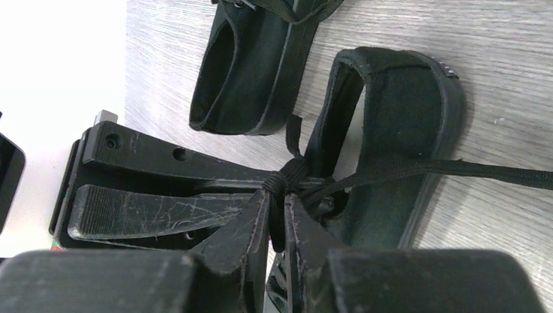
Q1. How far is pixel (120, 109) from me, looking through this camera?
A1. Roughly 0.684 metres.

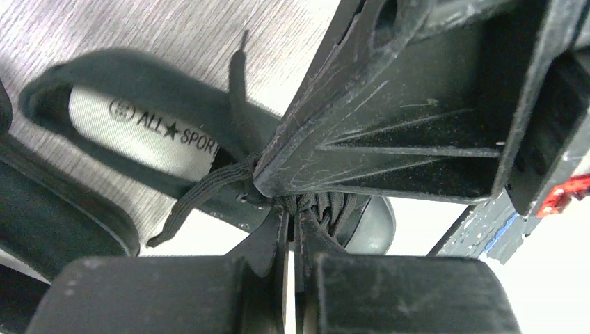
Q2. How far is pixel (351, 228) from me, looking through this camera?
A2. Roughly 0.219 metres.

